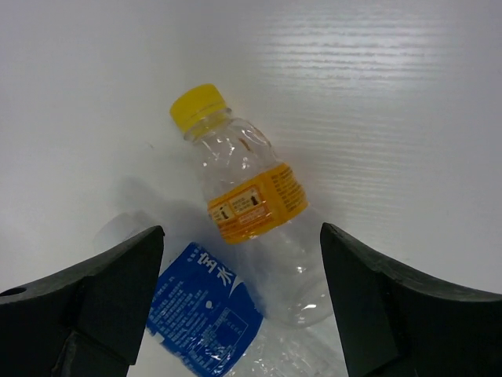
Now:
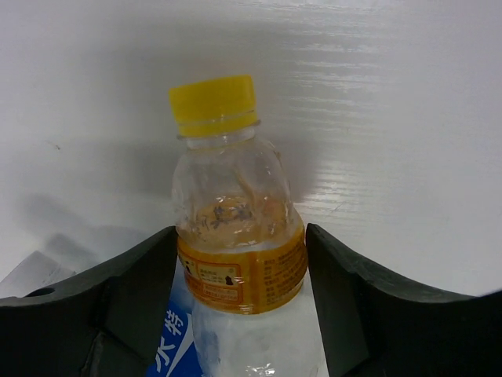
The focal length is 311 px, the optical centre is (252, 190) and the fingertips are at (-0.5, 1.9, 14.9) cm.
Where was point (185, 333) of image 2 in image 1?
[234, 280]
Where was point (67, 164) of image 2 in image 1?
[155, 158]
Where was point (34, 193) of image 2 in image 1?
[130, 176]
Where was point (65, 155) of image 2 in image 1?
[155, 152]
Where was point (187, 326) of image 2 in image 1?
[235, 275]
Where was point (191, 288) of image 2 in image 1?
[230, 232]
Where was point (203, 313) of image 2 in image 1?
[245, 249]
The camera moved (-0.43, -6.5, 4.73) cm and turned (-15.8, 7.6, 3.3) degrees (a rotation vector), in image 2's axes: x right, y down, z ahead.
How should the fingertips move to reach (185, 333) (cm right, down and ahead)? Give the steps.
Same point in image 1: (234, 280)
Lens distortion: small
Corrected for the turn = (234, 280) rotated by (15.8, -7.6, -3.3) degrees = (196, 194)
Shift in y = 194 - 333 = -139 px
Pixels from centre = 194 - 190 = 4 px
Depth = (focal length * move down - pixels from centre * move ahead) / shift = (311 * (-6.5) - 4 * 4.73) / (-139) = (-2021.5 - 18.92) / (-139) = -2040.42 / (-139) = 14.7 cm
Right of the camera = (x - centre x) * depth / focal length = (185 - 252) * 14.7 / 311 = -3.2 cm
Down from the camera = (y - centre y) * depth / focal length = (333 - 190) * 14.7 / 311 = 6.8 cm
Offset = (right, down, depth) - fingertips = (-3.2, 6.8, 14.7) - (-0.5, 1.9, 14.9) = (-2.7, 4.9, -0.2) cm
Is that point where the fingertips would close? no
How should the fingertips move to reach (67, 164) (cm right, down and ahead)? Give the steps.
Same point in image 1: (155, 158)
Lens distortion: small
Corrected for the turn = (155, 158) rotated by (15.8, -7.6, -3.3) degrees = (94, 70)
Shift in y = 70 - 164 = -94 px
Pixels from centre = 70 - 190 = -120 px
Depth = (focal length * move down - pixels from centre * move ahead) / shift = (311 * (-6.5) - (-120) * 4.73) / (-94) = (-2021.5 - (-567.6)) / (-94) = -1453.9 / (-94) = 15.5 cm
Right of the camera = (x - centre x) * depth / focal length = (67 - 252) * 15.5 / 311 = -9.2 cm
Down from the camera = (y - centre y) * depth / focal length = (164 - 190) * 15.5 / 311 = -1.3 cm
Offset = (right, down, depth) - fingertips = (-9.2, -1.3, 15.5) - (-0.5, 1.9, 14.9) = (-8.7, -3.2, 0.6) cm
Is that point where the fingertips would close? no
